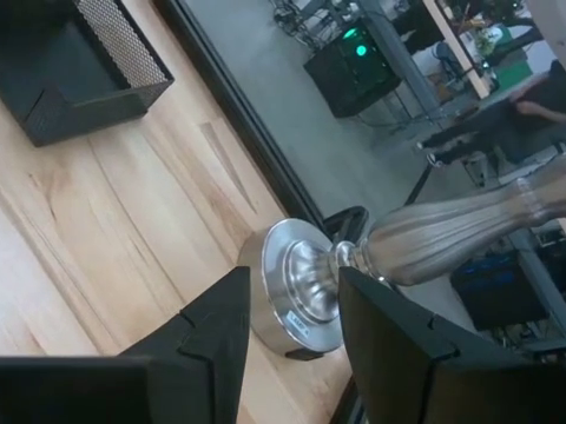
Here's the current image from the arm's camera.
How far into the scene is pixel (461, 63), counting from the camera?
A: 2.45 m
B: 5.27 m
A
the depth at pixel (336, 125)?
A: 0.98 m
B: 2.71 m
C: 1.63 m
D: 4.51 m
B
Distance from camera to pixel (254, 271): does it exceed 0.2 m?
A: No
B: Yes
B
Which of the two, pixel (322, 55) or pixel (412, 126), is further from the camera?
A: pixel (322, 55)
B: pixel (412, 126)
B
How far back is pixel (258, 105) relative to pixel (96, 401), as seen by the camera?
A: 0.94 m
B: 2.06 m
C: 1.39 m
B
What's the straight distance from pixel (322, 55) over to pixel (412, 126)?
A: 3.62 m
B: 0.92 m
C: 2.29 m
D: 1.45 m
B
